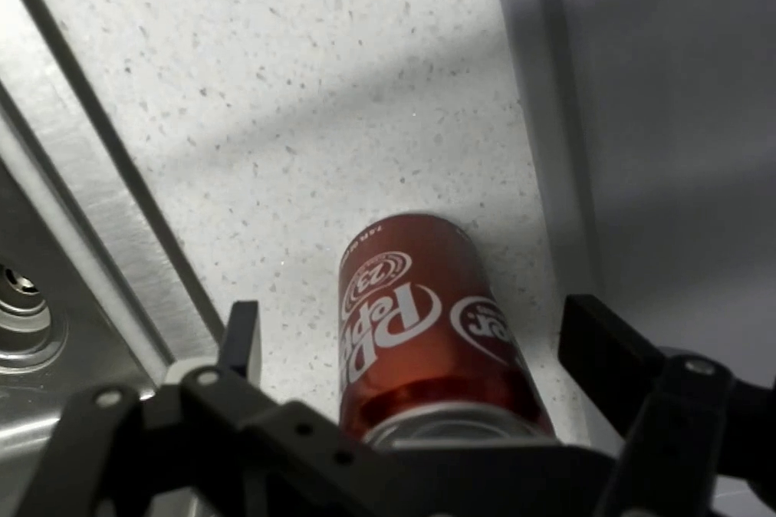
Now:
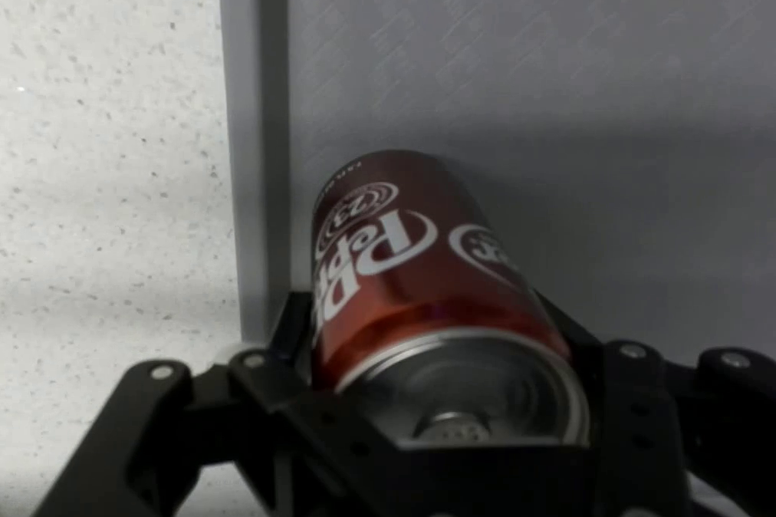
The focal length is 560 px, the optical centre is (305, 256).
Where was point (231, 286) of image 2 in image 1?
[559, 385]
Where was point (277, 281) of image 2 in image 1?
hidden
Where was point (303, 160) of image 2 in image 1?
[617, 273]
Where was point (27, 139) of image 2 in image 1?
hidden
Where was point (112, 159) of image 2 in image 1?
hidden
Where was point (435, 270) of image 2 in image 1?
moved
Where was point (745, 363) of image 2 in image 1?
on the gripper
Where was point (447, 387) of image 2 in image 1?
out of view
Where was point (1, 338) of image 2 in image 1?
hidden
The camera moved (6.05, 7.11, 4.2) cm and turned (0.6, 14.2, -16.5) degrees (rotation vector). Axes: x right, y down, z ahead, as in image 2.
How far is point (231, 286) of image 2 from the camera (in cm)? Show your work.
In image 1: (559, 385)
Lens distortion: small
Corrected for the turn = (559, 385) rotated by (-0.6, -14.2, 16.5) degrees = (364, 426)
Parallax in y = 426 - 286 = 140 px
Pixels from centre = 426 - 256 = 170 px
Depth = (focal length × move down - pixels from centre × move ahead) / parallax = (560 × 7.11 - 170 × 4.2) / 140 = (3981.6 - 714) / 140 = 3267.6 / 140 = 23.3 cm
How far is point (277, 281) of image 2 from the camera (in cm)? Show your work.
In image 1: hidden, so can't triangulate
Depth by eye ≈ 22.6 cm
